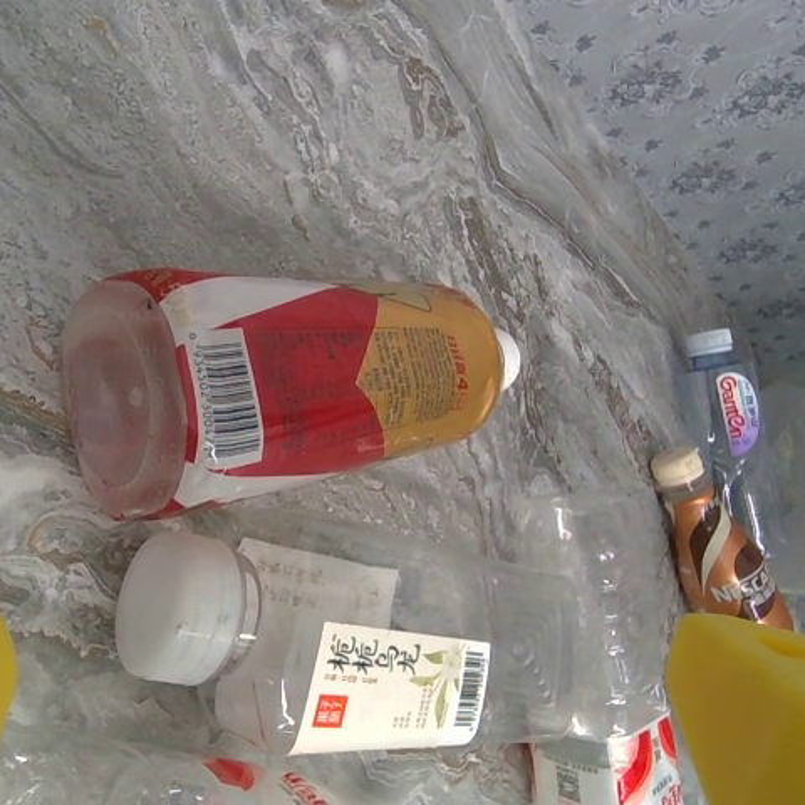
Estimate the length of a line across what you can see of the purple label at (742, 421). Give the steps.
Physical size ~ 6.0 cm
Edge pixels: (732, 373), (748, 450)
Apparent size = sqrt((748 - 732)**2 + (450 - 373)**2) = 79 px
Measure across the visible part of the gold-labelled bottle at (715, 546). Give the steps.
Physical size ~ 4.9 cm
Edge pixels: (678, 565), (744, 532)
Apparent size = sqrt((744 - 678)**2 + (565 - 532)**2) = 74 px
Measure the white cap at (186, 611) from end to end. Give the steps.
Physical size ~ 3.8 cm
Edge pixels: (168, 681), (206, 538)
Apparent size = sqrt((206 - 168)**2 + (681 - 538)**2) = 148 px
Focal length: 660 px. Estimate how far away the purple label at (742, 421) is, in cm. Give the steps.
Depth = focal length * physical size / apparent size = 660 * 6.0 / 79 = 50.1 cm
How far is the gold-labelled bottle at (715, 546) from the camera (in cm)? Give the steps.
Depth = focal length * physical size / apparent size = 660 * 4.9 / 74 = 43.7 cm
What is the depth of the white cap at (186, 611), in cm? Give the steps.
Depth = focal length * physical size / apparent size = 660 * 3.8 / 148 = 16.9 cm
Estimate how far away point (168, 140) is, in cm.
23.3
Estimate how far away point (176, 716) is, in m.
0.21
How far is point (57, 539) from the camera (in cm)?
18.9
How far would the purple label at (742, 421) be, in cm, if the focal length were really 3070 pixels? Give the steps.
Depth = focal length * physical size / apparent size = 3070 * 6.0 / 79 = 233.2 cm
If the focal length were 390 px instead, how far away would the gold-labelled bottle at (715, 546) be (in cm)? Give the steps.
Depth = focal length * physical size / apparent size = 390 * 4.9 / 74 = 25.8 cm
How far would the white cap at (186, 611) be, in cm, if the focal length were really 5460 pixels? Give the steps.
Depth = focal length * physical size / apparent size = 5460 * 3.8 / 148 = 140.2 cm
